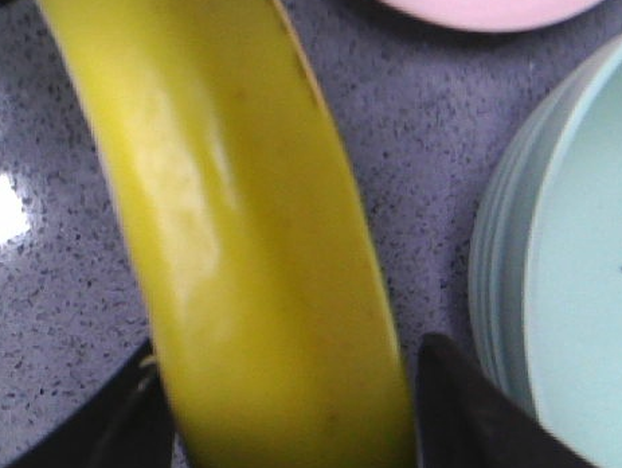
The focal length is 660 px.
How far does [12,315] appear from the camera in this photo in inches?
9.14

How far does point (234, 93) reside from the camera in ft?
0.285

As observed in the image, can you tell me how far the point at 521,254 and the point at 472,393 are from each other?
0.308 ft

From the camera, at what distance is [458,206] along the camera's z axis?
27.8 cm

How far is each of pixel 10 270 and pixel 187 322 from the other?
168 millimetres

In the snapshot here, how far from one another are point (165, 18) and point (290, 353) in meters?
0.048

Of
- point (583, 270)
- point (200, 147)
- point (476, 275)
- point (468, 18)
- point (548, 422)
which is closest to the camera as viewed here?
point (200, 147)

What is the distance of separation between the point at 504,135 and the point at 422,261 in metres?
0.066

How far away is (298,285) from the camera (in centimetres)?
9.0

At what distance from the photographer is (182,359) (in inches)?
3.60

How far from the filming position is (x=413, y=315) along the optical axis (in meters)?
0.273

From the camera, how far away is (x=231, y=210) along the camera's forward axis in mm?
87

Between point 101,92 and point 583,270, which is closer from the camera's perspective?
point 101,92

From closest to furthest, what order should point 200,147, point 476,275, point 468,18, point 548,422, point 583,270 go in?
point 200,147
point 548,422
point 476,275
point 468,18
point 583,270

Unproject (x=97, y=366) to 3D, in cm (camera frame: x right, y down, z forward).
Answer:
(-7.7, 4.8, 24.0)

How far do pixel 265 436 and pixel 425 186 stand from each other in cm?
19.6

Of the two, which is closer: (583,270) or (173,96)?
(173,96)

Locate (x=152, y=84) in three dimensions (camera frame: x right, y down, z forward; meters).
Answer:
(-0.021, -0.020, 0.086)

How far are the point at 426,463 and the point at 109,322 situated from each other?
16.0 cm

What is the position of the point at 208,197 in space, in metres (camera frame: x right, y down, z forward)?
(-0.013, -0.005, 0.086)

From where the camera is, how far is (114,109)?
0.088 metres

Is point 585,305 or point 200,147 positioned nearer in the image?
point 200,147

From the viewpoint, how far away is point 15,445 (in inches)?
9.21
